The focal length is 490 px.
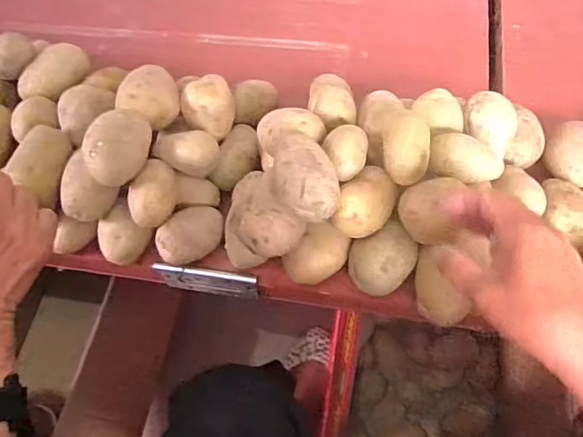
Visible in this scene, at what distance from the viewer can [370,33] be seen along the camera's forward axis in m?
0.637

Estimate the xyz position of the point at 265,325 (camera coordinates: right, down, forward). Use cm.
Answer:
(-4.5, 18.5, 85.6)

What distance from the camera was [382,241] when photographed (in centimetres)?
42.1

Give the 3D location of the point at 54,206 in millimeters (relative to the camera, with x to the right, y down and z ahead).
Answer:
(-223, -12, 471)

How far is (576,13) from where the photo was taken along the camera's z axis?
633 millimetres

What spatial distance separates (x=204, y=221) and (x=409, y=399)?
1.599 feet

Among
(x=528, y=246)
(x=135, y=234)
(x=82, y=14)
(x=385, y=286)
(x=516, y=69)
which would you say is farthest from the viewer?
(x=82, y=14)

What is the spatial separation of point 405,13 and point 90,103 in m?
0.413

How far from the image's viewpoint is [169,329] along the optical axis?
746mm

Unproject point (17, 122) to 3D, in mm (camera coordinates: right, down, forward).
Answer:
(-275, -96, 505)

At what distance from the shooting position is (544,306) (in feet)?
0.880

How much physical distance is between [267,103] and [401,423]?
0.520m

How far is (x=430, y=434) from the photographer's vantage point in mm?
738

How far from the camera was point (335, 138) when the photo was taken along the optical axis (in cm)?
42.4

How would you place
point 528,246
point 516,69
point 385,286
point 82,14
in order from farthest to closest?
point 82,14 > point 516,69 > point 385,286 > point 528,246

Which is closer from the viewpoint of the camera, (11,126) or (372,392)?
(11,126)

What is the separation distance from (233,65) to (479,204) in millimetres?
392

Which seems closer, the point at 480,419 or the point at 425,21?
the point at 425,21

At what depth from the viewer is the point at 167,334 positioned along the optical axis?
74.9 cm

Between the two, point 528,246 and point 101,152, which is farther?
point 101,152

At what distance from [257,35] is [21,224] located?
42.1 cm

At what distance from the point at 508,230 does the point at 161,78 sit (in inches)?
14.84

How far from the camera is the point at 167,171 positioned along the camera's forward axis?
471mm
